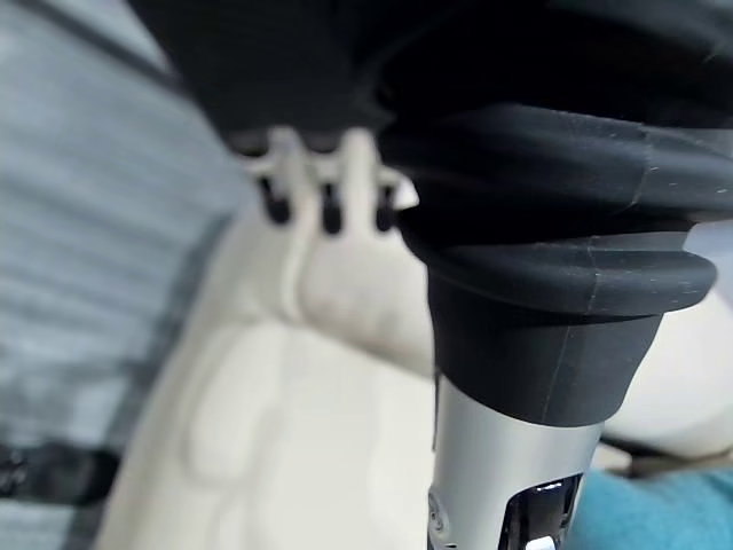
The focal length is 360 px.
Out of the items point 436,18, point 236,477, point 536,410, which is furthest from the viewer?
point 236,477

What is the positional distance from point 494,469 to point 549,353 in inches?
1.30

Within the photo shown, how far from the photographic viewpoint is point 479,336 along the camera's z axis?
0.074m

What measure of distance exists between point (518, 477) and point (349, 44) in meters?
0.093

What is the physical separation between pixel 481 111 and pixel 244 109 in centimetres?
4.7

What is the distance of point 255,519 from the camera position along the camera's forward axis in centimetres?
23.3

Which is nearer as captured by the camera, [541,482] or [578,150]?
[578,150]

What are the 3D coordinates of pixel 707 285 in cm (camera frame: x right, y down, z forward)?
(5.8, -0.2, 6.2)

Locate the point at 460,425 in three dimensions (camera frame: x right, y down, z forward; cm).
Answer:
(2.0, 3.1, 8.5)

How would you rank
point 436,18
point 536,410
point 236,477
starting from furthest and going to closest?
point 236,477 → point 536,410 → point 436,18

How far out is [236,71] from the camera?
64 millimetres

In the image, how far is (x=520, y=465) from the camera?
8.2 cm

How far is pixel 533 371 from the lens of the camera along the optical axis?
72 millimetres

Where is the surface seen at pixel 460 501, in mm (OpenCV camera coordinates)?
(22, 52, 91)

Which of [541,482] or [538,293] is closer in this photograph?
[538,293]

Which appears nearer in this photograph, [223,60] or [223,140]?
[223,60]

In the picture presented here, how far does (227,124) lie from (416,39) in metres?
0.044

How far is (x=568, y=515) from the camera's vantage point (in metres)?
0.092

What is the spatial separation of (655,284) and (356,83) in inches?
2.40

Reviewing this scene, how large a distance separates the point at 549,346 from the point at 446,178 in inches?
1.47

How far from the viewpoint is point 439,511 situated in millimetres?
99

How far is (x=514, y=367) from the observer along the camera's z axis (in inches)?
2.86

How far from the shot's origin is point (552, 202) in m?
0.055
